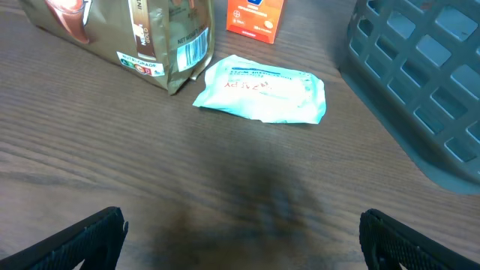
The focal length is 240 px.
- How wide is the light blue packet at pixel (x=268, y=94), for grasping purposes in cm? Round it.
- 6 cm
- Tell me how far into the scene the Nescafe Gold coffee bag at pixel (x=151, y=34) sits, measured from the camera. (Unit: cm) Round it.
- 20 cm
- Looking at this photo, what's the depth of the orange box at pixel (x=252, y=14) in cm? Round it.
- 30 cm
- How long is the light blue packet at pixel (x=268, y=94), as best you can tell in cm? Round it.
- 13 cm
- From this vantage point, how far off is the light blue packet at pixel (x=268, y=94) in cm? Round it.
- 23 cm
